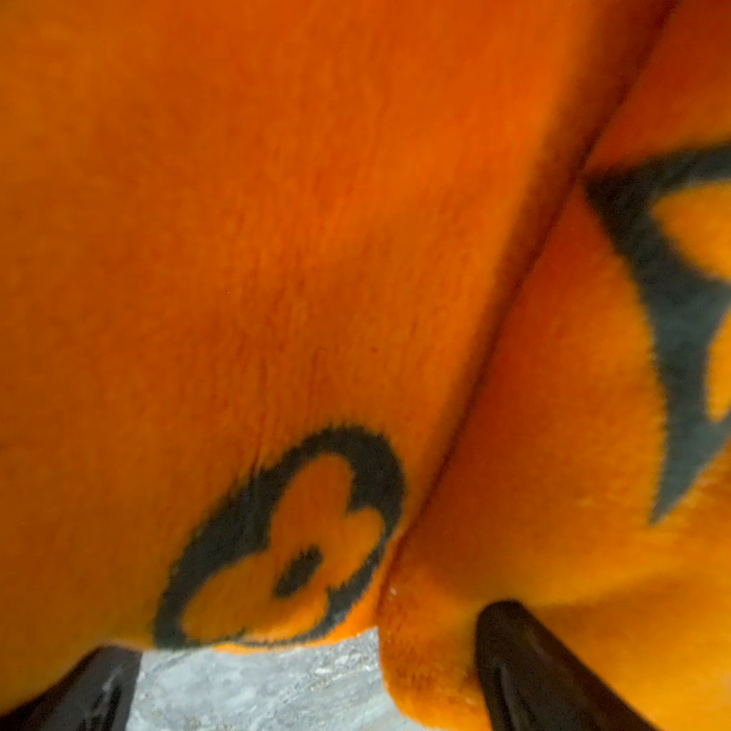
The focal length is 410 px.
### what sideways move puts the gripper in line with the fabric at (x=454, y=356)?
Right by 1.0in

